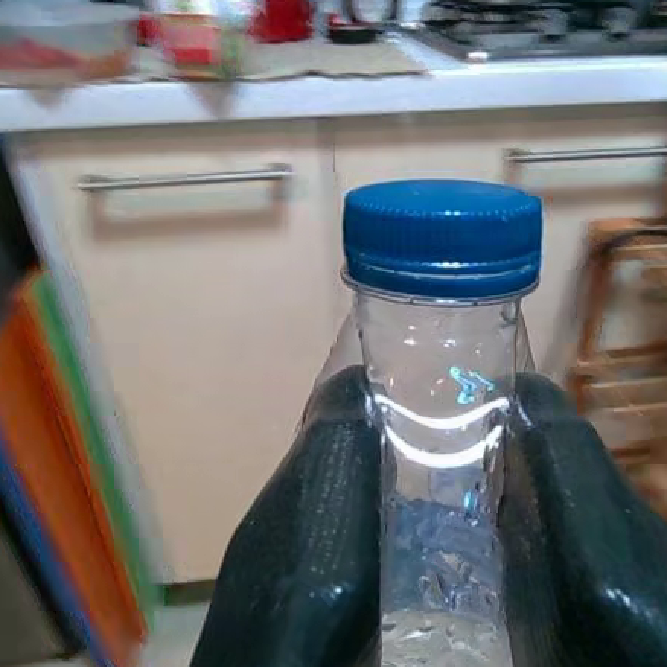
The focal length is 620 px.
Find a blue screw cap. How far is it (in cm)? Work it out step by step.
Location: (443, 233)
Edges: (343, 239), (541, 239)
Size in the image = 541 - 343 = 198 px
Real size ≈ 2.6 cm
Distance = focal length × real size / size in the image = 620 × 2.6 / 198 = 8.1 cm
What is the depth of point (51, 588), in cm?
81.1
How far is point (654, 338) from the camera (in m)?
0.789
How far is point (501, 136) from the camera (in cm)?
63.9
